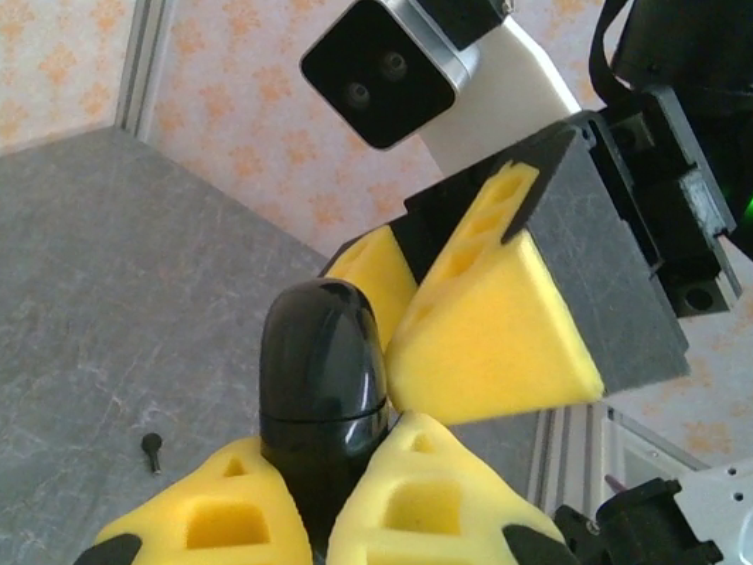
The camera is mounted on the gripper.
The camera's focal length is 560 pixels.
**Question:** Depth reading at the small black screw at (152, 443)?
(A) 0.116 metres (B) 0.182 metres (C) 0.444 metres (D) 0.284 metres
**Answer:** (C) 0.444 metres

